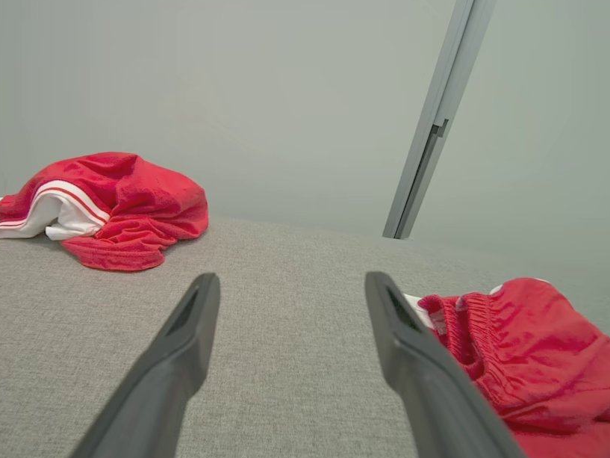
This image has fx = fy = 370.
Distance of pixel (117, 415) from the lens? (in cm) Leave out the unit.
6.0
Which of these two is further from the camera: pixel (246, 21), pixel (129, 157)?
pixel (246, 21)
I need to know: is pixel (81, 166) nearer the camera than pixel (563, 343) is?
no
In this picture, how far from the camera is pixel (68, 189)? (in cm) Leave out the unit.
31.7
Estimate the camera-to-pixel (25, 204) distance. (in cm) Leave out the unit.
34.4
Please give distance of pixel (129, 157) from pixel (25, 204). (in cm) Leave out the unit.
10.9
